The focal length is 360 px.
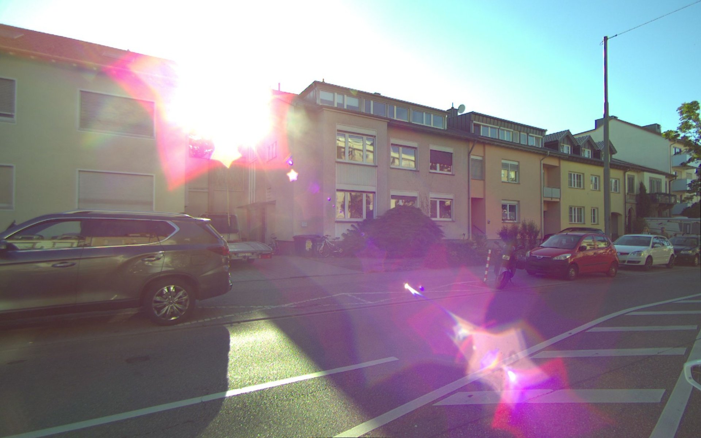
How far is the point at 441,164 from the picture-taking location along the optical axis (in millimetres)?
27657

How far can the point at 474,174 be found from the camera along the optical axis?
26470 mm

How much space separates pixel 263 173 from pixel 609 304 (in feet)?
66.7

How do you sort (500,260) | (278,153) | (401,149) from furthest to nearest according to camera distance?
1. (401,149)
2. (278,153)
3. (500,260)

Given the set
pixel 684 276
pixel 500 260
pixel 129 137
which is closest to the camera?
pixel 500 260

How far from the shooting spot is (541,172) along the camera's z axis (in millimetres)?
32276

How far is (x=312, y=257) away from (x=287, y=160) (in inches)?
233

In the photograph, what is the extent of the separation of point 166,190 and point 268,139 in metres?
8.10

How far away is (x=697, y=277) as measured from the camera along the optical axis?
11.7 m

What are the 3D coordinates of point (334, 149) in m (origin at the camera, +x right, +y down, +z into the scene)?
(-1.13, -4.27, 22.27)

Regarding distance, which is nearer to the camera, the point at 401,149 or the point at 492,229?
the point at 401,149

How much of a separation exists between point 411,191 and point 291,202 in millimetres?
8254

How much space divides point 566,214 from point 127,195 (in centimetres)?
3325

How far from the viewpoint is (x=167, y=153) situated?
16134 millimetres

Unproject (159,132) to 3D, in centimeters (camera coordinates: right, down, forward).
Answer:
(-862, -382, 1600)

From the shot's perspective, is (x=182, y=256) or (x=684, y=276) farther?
(x=684, y=276)

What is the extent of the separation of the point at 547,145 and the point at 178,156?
31.2m

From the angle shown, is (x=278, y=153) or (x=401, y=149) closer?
(x=278, y=153)

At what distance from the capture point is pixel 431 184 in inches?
949

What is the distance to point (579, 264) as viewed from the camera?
12.0 metres

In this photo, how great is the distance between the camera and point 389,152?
26053mm

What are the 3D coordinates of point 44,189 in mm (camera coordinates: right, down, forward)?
(-11981, -1182, 13959)

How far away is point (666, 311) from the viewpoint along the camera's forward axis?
6.63 meters
